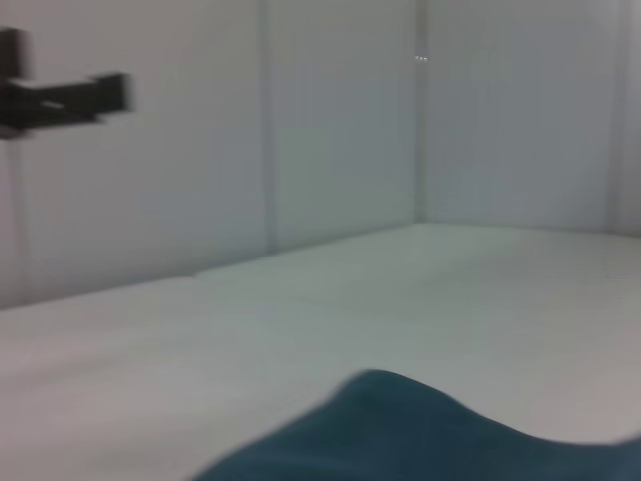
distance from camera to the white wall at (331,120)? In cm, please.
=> Approximately 111 cm
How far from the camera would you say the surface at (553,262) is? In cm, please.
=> Approximately 86 cm
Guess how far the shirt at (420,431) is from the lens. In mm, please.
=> Approximately 337 mm
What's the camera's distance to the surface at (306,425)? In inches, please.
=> Approximately 15 in
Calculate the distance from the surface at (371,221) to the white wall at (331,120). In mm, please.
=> Approximately 226 mm
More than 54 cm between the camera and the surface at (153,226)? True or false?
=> True
